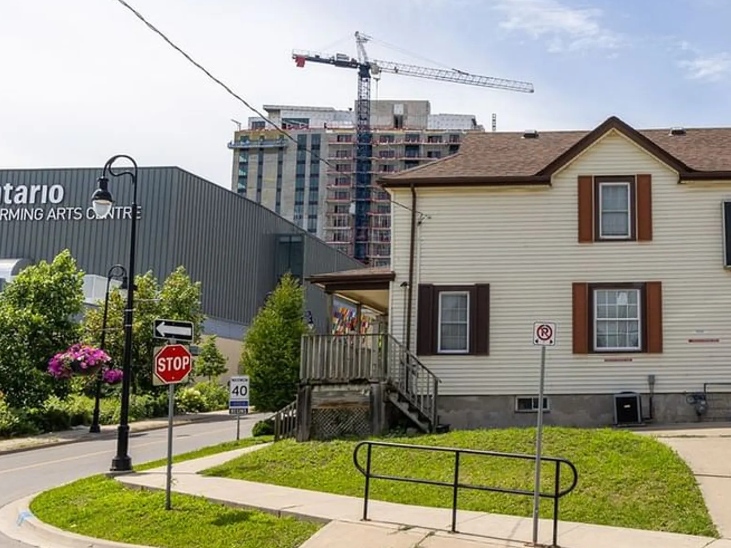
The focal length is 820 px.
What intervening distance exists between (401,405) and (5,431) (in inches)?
717

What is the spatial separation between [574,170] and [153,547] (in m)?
14.0

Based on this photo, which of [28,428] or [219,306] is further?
[219,306]

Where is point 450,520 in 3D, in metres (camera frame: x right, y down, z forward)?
(1.15, 3.26, 10.72)

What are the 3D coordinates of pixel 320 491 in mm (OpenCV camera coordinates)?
(-587, 3345, 12951)

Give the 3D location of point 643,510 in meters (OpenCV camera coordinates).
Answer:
(3.68, 3.16, 10.27)

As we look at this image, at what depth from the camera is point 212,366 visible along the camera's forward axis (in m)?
54.6

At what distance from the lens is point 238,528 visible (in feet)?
35.8

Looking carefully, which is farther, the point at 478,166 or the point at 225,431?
the point at 225,431

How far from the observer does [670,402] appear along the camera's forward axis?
61.0 feet

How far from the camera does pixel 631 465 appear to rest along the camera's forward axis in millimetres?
12257

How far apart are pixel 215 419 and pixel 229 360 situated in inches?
1080

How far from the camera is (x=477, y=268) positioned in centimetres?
2073

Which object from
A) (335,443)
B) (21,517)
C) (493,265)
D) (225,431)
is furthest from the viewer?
(225,431)

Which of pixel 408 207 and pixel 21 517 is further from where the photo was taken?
pixel 408 207

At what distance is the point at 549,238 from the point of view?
801 inches

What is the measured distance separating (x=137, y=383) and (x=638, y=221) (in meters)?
32.4

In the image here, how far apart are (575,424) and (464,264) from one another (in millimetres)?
4931

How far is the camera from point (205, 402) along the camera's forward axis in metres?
49.8

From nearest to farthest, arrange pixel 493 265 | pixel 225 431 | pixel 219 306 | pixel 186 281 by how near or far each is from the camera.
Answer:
pixel 493 265, pixel 225 431, pixel 186 281, pixel 219 306

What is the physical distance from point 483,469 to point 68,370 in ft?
79.2

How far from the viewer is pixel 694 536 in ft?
30.0

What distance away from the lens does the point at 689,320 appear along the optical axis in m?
18.9
